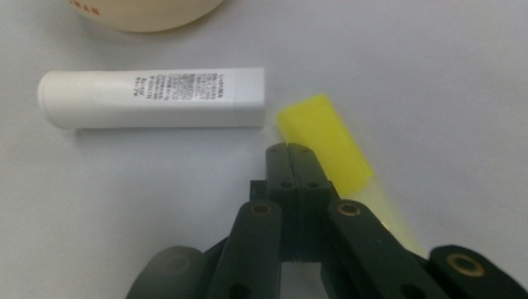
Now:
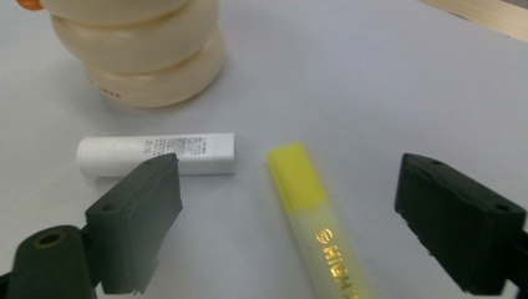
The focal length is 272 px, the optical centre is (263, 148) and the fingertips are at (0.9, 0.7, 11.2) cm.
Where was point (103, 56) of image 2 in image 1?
out of view
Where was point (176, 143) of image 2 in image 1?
[180, 82]
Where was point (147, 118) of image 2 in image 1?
[139, 48]
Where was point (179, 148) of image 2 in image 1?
[185, 90]
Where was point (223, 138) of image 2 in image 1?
[249, 76]
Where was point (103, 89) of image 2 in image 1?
[75, 1]
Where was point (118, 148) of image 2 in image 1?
[98, 88]
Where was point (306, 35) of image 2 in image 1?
out of view
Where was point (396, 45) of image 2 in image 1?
out of view
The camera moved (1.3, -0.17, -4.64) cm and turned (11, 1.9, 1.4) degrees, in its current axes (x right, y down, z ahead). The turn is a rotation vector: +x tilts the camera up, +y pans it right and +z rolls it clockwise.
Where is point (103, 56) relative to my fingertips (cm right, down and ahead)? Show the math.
Match in image 1: out of view, so can't triangulate
Depth by eye ≈ 15.1 cm
Right of the camera = (x - centre x) × depth / focal length = (103 - 263) × 15.1 / 272 = -8.9 cm
Down from the camera = (y - centre y) × depth / focal length = (56 - 148) × 15.1 / 272 = -5.1 cm
Offset = (right, down, depth) - fingertips = (-8.9, -5.1, 15.1) - (0.9, 0.7, 11.2) = (-9.8, -5.8, 3.9) cm
If I closed now, would that point be between the fingertips? no
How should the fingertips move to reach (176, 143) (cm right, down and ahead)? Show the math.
Match in image 1: (180, 82)
Lens distortion: small
Corrected for the turn = (180, 82) rotated by (-11, -1.9, -1.4) degrees = (171, 137)
Shift in y = 137 - 143 = -6 px, too small to triangulate
Depth by eye ≈ 15.4 cm
Right of the camera = (x - centre x) × depth / focal length = (176 - 263) × 15.4 / 272 = -4.9 cm
Down from the camera = (y - centre y) × depth / focal length = (143 - 148) × 15.4 / 272 = -0.3 cm
Offset = (right, down, depth) - fingertips = (-4.9, -0.3, 15.4) - (0.9, 0.7, 11.2) = (-5.8, -1.0, 4.2) cm
If I closed now, would that point be between the fingertips? no
